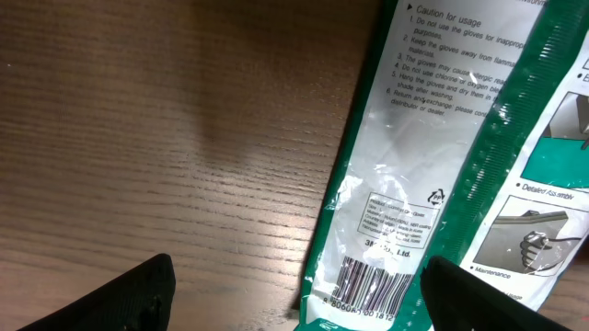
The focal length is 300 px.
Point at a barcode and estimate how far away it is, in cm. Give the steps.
Location: (371, 290)
Edge pixels: (338, 278), (403, 297)
Span in pixels = √((403 - 338)² + (297 - 278)²) = 68 px
Actual span ≈ 3.4 cm
Depth = focal length × actual span / span in pixels = 300 × 3.4 / 68 = 15.0 cm
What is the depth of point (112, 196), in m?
0.145
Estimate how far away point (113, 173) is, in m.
0.140
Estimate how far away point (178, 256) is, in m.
0.157
